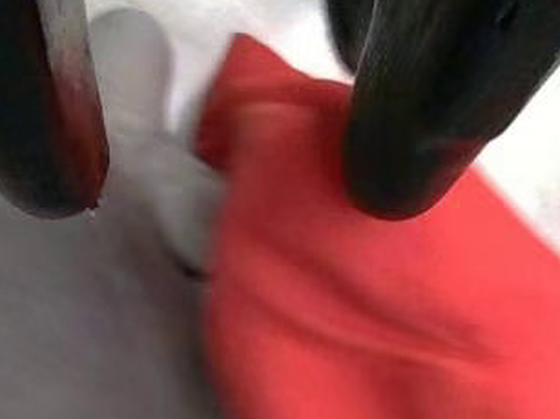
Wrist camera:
Prompt: Would the point at (x=157, y=4) be more than 800 mm from the camera in this shot? Write 1 for yes and 0 for no.
Response: 0

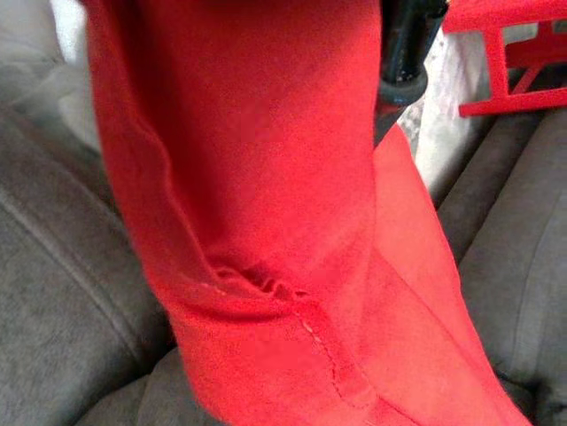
Prompt: Would the point at (x=13, y=246) be more than 60 mm from the camera in this shot? Write 1 for yes and 0 for no.
Response: 1

